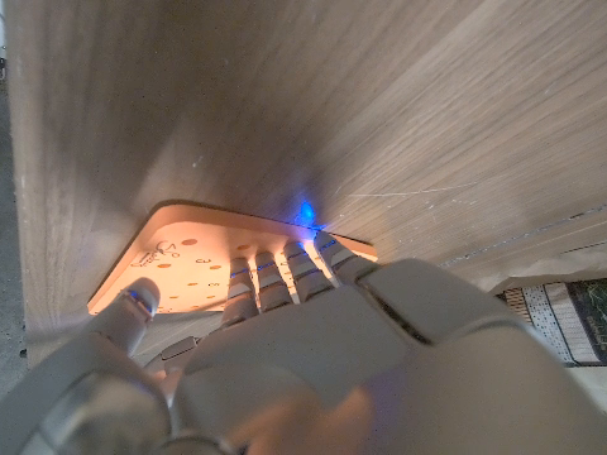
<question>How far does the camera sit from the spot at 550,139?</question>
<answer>15.4 centimeters</answer>
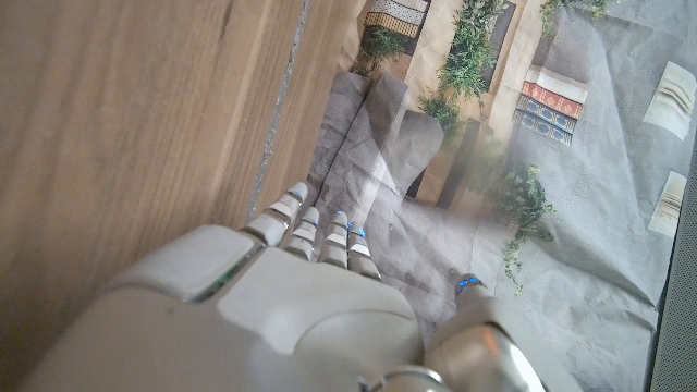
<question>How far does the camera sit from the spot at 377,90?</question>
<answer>55.6 centimeters</answer>
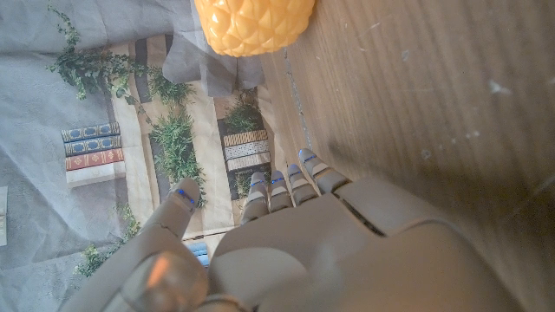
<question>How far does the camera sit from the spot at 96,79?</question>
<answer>51.4 centimeters</answer>
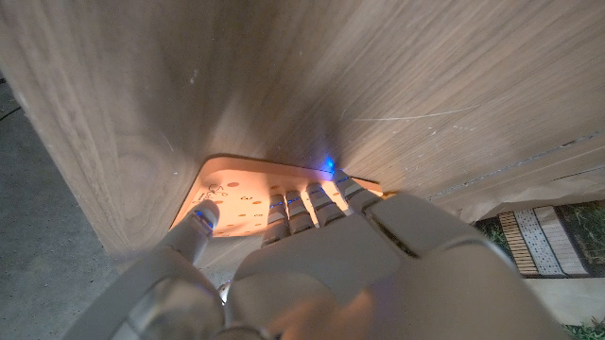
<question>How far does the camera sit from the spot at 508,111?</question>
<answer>14.3 centimeters</answer>
